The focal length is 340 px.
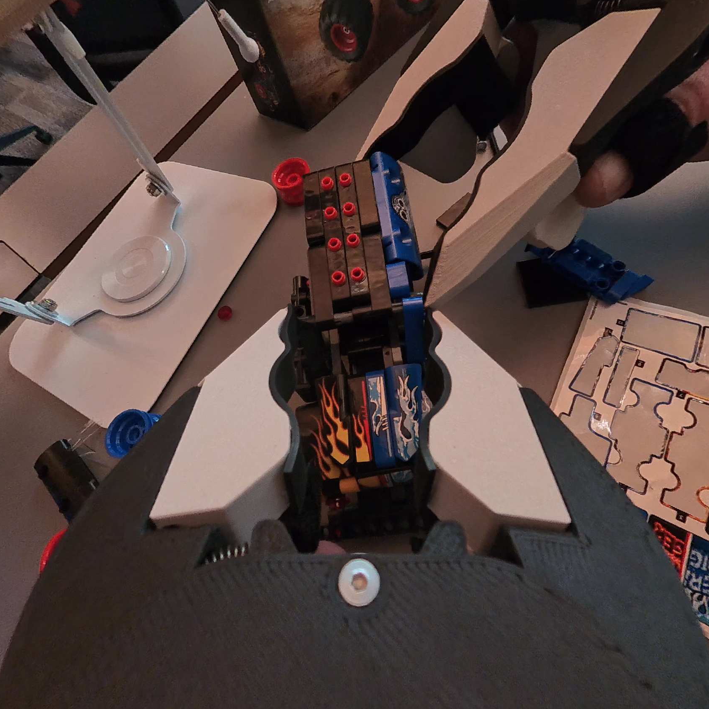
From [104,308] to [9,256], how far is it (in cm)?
17.1

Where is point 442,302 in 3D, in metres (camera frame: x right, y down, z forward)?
(0.034, -0.020, 0.131)

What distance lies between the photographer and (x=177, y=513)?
0.208 feet

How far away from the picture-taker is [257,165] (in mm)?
303

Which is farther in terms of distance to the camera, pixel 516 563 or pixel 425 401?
pixel 425 401

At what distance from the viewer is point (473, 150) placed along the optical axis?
0.580ft

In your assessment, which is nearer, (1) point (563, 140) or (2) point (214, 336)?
(1) point (563, 140)

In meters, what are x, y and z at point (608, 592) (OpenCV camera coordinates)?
(0.039, 0.036, 0.052)

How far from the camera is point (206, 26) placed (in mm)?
416

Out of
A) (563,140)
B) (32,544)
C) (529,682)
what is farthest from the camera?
(32,544)

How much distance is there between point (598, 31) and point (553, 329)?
0.440 feet

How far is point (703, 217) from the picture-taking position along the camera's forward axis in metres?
0.195

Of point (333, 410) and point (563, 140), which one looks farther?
point (333, 410)

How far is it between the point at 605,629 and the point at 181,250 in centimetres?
31.4

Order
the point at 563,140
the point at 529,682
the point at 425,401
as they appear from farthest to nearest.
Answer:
the point at 425,401 → the point at 563,140 → the point at 529,682

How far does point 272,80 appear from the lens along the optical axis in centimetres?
27.6

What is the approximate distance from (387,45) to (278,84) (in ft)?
0.374

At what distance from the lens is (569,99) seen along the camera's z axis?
0.100 meters

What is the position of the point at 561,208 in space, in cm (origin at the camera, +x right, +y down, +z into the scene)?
(8.0, -5.7, 12.8)

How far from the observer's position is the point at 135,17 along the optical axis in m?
0.766

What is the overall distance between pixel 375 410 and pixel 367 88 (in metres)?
0.316

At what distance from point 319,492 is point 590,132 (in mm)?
172

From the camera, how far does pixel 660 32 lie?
0.087 metres
